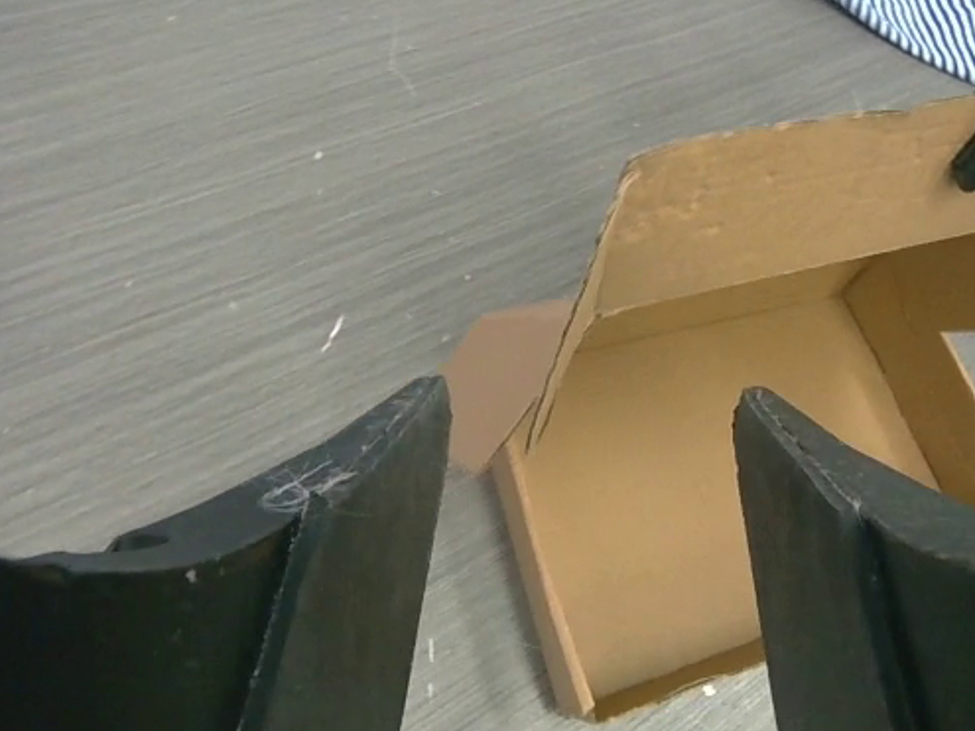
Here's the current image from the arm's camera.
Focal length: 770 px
State whether the cardboard @ (802, 261) appears left or right of the gripper. Tell me briefly.
Answer: Right, I think.
Give the along-axis distance from the fingertip plane to the cardboard @ (802, 261). (in millimetres) Tell me briefly.
Answer: 76 mm ahead.
